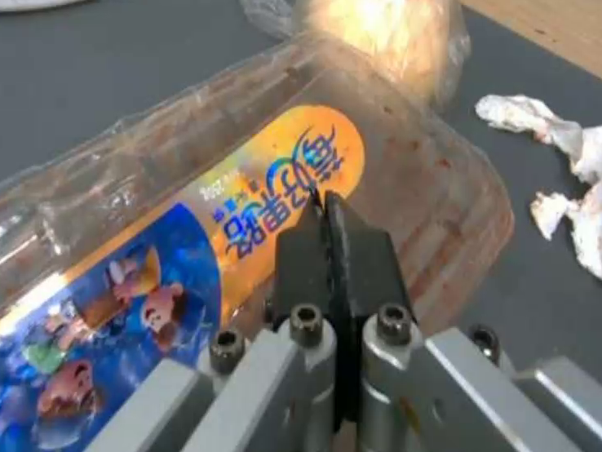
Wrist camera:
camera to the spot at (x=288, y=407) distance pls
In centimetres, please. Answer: Roughly 7.5 cm.
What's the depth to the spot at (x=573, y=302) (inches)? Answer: Roughly 6.5 in from the viewpoint.
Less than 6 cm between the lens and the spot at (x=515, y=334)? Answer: No
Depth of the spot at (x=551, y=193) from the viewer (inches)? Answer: The spot at (x=551, y=193) sits about 7.7 in away.
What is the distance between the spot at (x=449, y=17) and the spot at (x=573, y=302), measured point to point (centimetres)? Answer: Estimated: 11.1 cm.
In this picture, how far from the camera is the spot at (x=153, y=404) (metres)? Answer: The camera is 0.068 m from the spot at (x=153, y=404).
